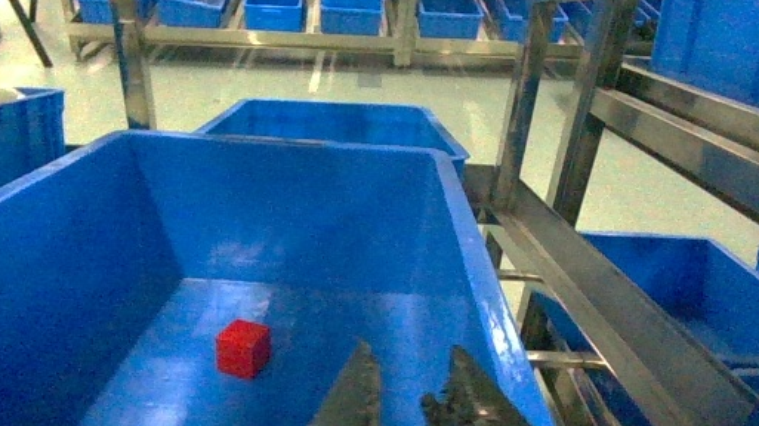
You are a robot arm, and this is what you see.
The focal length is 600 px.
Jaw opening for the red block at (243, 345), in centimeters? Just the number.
4.7

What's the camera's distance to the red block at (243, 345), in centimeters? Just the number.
50.9

